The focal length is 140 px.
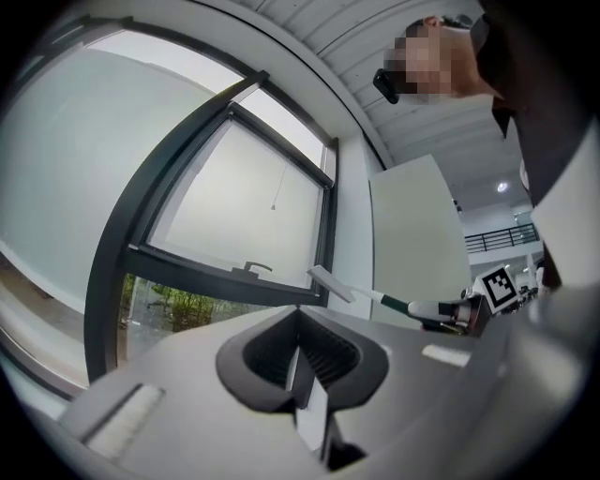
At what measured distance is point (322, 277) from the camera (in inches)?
9.53

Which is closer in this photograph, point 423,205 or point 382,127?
point 423,205

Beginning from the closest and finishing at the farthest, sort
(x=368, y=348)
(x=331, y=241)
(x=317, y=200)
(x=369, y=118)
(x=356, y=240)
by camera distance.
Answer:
(x=368, y=348) → (x=356, y=240) → (x=331, y=241) → (x=317, y=200) → (x=369, y=118)

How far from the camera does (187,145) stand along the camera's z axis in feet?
1.278

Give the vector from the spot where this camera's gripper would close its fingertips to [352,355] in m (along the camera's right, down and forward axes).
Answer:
(0.017, 0.002, -0.055)

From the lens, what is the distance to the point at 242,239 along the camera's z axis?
0.593m

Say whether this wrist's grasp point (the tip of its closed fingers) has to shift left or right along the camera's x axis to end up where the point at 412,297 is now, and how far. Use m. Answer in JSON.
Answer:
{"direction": "right", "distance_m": 0.431}

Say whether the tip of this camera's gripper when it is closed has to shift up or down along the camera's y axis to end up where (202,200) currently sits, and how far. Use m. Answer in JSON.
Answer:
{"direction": "up", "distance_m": 0.216}

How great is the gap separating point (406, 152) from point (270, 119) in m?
1.736

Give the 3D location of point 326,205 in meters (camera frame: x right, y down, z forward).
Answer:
(0.178, -0.234, 0.925)

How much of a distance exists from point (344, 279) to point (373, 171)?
91.1cm

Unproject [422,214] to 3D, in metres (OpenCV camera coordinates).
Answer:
(0.553, -0.120, 0.520)

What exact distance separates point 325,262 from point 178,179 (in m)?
0.796

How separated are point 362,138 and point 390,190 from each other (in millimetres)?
718

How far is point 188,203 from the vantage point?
1.492 ft

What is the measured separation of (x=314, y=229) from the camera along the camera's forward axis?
0.915 metres

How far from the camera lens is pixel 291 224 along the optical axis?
2.621 ft

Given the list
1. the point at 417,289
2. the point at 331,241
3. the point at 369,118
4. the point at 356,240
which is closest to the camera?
the point at 417,289

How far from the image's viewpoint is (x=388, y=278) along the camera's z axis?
55.4cm

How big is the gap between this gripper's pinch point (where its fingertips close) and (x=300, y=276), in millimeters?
694

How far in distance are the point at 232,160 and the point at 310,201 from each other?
0.548m

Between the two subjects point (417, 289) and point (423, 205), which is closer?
point (417, 289)

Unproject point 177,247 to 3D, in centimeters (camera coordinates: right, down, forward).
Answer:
(-43.4, 2.3, 41.2)

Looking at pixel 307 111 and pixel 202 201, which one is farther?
pixel 307 111

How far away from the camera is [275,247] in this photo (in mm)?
704

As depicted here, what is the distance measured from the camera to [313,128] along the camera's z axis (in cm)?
115.6

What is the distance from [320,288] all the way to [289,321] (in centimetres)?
70.3
